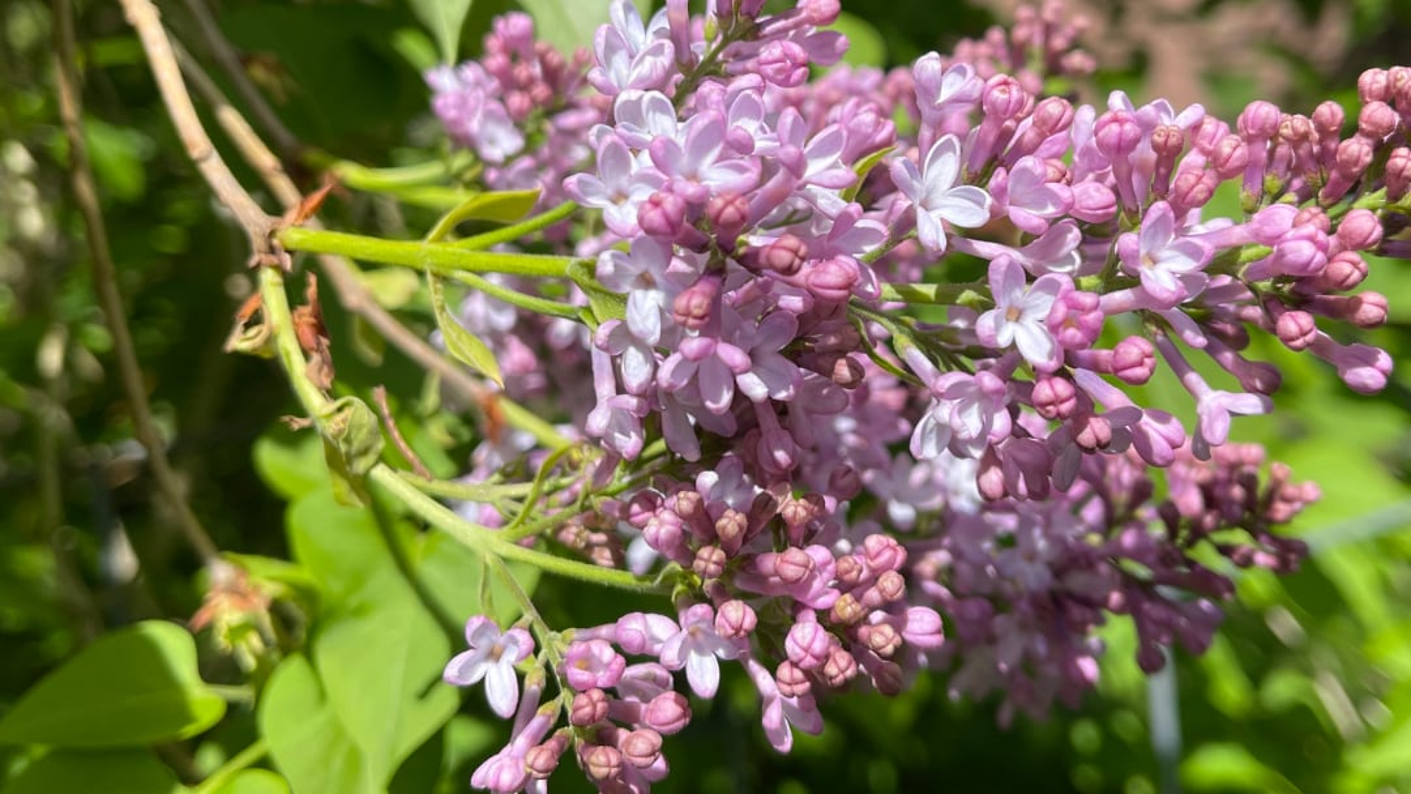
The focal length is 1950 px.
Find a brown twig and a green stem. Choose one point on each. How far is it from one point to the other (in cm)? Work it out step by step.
Brown twig: pixel (107, 273), depth ~ 25.8 cm
Green stem: pixel (500, 542), depth ~ 20.0 cm
Difference in the image plane ~ 6.6 cm
Depth difference = 25.8 - 20.0 = 5.8 cm
Total distance = sqrt(difference in the image plane**2 + depth difference**2) = sqrt(6.6**2 + 5.8**2) = 8.8 cm
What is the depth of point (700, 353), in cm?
17.8
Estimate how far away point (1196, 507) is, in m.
0.228
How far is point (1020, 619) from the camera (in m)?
0.231
